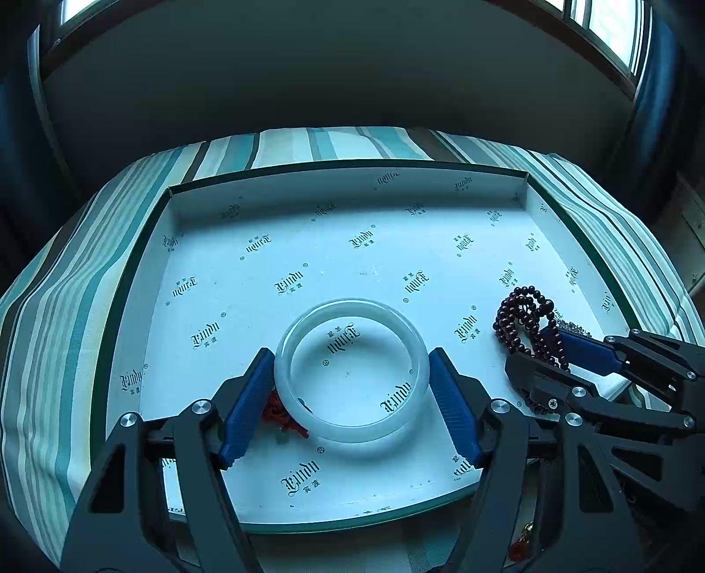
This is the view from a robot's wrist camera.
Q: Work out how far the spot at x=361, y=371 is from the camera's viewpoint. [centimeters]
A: 13.0 cm
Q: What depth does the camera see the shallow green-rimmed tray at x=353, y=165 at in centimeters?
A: 19.2 cm
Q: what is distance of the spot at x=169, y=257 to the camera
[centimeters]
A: 16.9 cm
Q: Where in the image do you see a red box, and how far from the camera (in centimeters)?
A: not found
